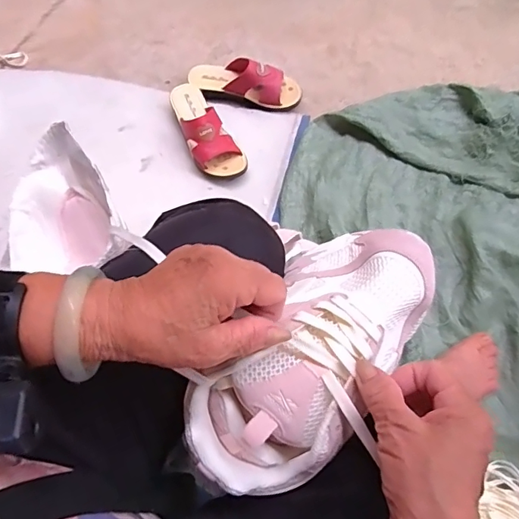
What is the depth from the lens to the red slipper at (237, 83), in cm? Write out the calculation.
Edges: (191, 69), (301, 98)
True span across the view ≈ 23.0 cm
Span in the image = √((301 − 191)² + (98 − 69)²) = 114 px
Focal length ≈ 460 px
Distance from the camera = focal length × true span ÷ span in the image = 460 × 23.0 ÷ 114 = 92.8 cm
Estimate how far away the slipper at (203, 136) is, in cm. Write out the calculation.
Edges: (174, 87), (233, 177)
True span across the view ≈ 20.7 cm
Span in the image = √((233 − 174)² + (177 − 87)²) = 108 px
Distance from the camera = focal length × true span ÷ span in the image = 460 × 20.7 ÷ 108 = 88.2 cm
